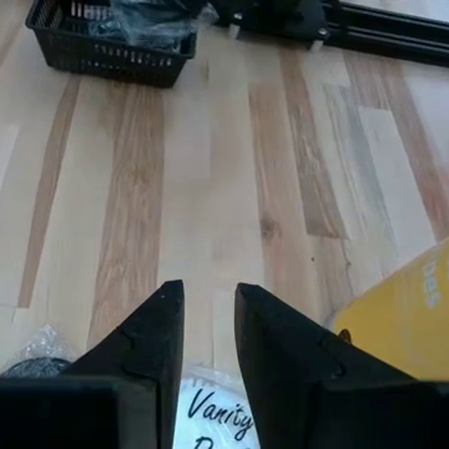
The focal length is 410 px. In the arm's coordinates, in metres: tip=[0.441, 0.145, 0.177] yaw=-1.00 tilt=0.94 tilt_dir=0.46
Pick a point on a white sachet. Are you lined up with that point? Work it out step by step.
White sachet: pixel (211, 408)
Where the gripper would land if lowered vertically: (143, 407)
Offset right in the picture ≈ 0.040 m
Offset up in the picture ≈ -0.003 m
Picture right, in the arm's axes = (cos(yaw), sin(yaw)) = (cos(-1.00), sin(-1.00)) = (0.540, -0.841)
Picture up, in the arm's axes = (-sin(yaw), cos(yaw)) = (0.841, 0.540)
Move = offset right * picture right + offset up * picture up = 0.040 * (0.540, -0.841) + (-0.003) * (0.841, 0.540) = (0.019, -0.035) m
New position = tip + move = (0.441, 0.145) + (0.019, -0.035) = (0.460, 0.110) m
Distance to move = sqrt(0.019^2 + (-0.035)^2) = 0.040 m
Lined up (within 0.02 m)? 0.040 >= 0.02, so no
